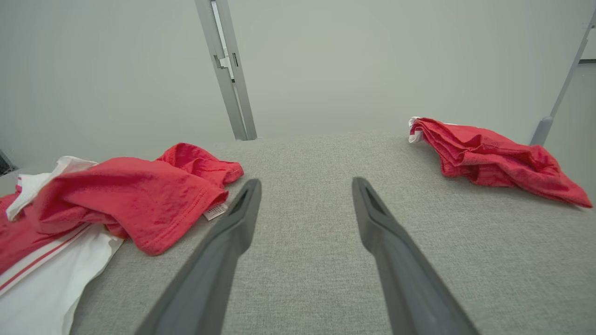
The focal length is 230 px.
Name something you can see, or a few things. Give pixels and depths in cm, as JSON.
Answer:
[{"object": "red hem", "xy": [159, 237], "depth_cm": 22.6}]

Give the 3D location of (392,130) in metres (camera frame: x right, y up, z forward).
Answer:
(0.182, 0.068, 0.439)

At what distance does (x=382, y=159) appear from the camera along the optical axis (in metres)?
0.338

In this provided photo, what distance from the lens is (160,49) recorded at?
0.633 m

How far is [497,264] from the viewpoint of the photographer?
187mm

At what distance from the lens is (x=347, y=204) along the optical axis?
0.262m

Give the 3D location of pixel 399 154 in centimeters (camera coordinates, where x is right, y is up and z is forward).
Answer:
(15.5, 1.8, 34.9)

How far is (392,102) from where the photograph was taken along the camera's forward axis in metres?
0.691

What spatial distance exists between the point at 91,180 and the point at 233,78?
0.528 metres

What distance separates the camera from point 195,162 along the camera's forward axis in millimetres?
314

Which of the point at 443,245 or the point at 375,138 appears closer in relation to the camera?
the point at 443,245

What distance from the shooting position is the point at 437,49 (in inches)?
24.10

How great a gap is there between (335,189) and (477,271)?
15.5 cm

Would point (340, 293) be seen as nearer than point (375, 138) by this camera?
Yes

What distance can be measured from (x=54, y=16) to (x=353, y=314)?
98.0 centimetres

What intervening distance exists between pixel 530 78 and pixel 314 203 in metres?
0.816

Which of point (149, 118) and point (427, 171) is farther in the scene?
point (149, 118)

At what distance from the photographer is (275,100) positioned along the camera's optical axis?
70.1 centimetres
